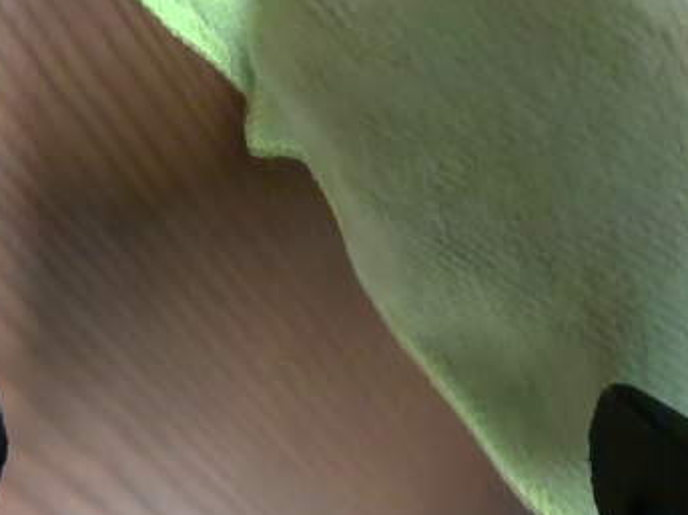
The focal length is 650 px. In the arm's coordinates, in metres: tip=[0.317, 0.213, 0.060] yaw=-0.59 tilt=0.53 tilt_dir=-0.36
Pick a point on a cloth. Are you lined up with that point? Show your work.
Cloth: at (510, 17)
Where the gripper would land: (139, 259)
Offset right in the image ≈ 0.049 m
Offset up in the image ≈ 0.057 m
Image right, in the arm's axes = (cos(yaw), sin(yaw)) = (cos(-0.59), sin(-0.59)) = (0.831, -0.556)
Image up, in the arm's axes = (-sin(yaw), cos(yaw)) = (0.556, 0.831)
Move = offset right × image right + offset up × image up = 0.049 × (0.831, -0.556) + 0.057 × (0.556, 0.831) = (0.072, 0.020) m
Goal = tip + move = (0.317, 0.213) + (0.072, 0.020) = (0.389, 0.233) m
Length of the move = √(0.072² + 0.020²) = 0.075 m
Lined up (within 0.02 m)? 0.075 ≥ 0.02, so no
